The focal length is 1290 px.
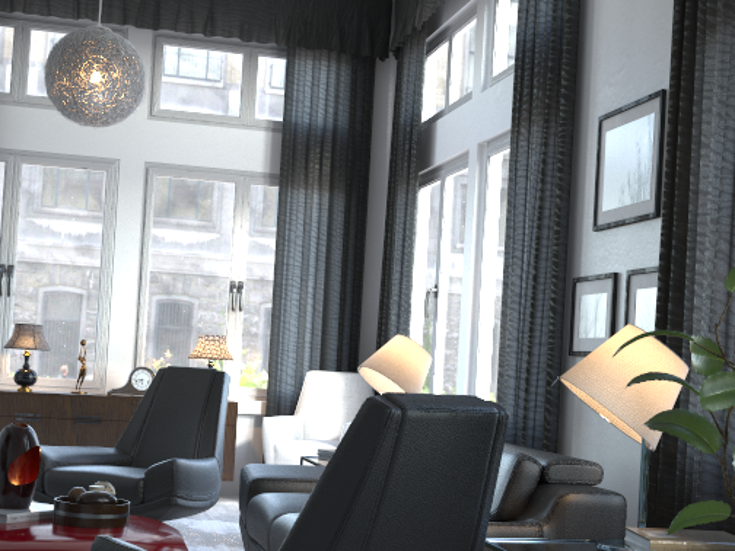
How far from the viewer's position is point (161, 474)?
531 centimetres

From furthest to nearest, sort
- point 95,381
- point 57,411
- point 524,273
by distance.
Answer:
point 95,381
point 57,411
point 524,273

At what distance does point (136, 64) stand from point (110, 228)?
5.85 feet

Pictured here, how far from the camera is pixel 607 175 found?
511 centimetres

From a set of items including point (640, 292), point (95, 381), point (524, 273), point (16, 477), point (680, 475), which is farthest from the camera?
point (95, 381)

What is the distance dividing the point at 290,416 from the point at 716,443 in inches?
218

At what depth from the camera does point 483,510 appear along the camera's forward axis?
2.80 m

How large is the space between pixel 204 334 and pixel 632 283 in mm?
4092

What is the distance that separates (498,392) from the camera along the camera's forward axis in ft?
19.4

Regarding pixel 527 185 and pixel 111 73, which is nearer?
pixel 527 185

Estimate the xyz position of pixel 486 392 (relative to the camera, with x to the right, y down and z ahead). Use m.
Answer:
(0.61, 0.61, 6.63)

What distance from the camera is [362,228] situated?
848cm

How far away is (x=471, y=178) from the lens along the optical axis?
696cm

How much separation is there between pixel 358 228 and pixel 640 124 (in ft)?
12.5

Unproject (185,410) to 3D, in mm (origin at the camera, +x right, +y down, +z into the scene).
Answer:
(-839, 626, 5999)

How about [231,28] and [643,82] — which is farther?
[231,28]

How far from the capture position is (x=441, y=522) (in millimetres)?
2712

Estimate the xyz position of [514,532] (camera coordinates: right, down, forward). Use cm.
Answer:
(43, 75, 371)

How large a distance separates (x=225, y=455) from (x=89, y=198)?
1.85 meters

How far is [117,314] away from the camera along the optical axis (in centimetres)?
820

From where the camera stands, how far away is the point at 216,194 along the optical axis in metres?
8.40

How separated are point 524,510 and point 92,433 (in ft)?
14.0

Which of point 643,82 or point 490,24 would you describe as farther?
point 490,24
